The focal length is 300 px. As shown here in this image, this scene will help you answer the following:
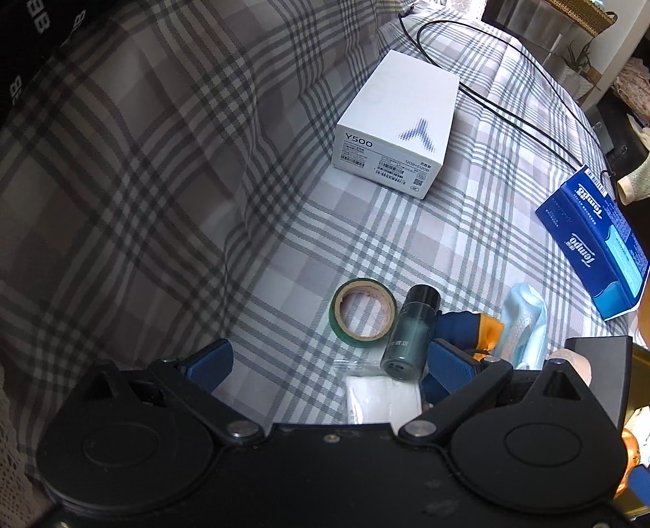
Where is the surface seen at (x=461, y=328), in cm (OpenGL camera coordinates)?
(8.4, -4.0, -18.5)

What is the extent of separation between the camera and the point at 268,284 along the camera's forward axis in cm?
22.2

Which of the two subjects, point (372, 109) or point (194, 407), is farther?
point (372, 109)

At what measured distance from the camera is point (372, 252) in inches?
9.57

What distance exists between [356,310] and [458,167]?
0.632 feet

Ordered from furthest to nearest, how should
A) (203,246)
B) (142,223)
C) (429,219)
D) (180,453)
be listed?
(429,219)
(203,246)
(142,223)
(180,453)

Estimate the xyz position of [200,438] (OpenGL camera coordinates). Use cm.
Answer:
(-2.9, -3.7, -5.4)

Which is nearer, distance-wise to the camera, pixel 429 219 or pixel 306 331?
pixel 306 331

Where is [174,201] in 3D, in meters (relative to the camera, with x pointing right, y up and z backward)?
(-0.093, 0.039, -0.158)

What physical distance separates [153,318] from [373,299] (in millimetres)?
156

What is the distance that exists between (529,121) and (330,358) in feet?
1.460

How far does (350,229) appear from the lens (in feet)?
0.816

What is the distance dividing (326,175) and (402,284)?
12.0 cm

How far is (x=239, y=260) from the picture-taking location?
0.214 meters

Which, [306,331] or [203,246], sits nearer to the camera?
[203,246]

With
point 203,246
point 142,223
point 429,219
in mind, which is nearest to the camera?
point 142,223

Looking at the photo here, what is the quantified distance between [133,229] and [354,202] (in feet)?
0.594

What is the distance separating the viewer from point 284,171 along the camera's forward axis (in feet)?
0.767

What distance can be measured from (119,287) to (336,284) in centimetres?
15.1

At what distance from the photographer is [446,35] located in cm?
39.4

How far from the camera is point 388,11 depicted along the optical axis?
1.194 ft

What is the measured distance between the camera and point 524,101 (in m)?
0.378

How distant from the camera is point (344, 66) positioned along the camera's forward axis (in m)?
0.267
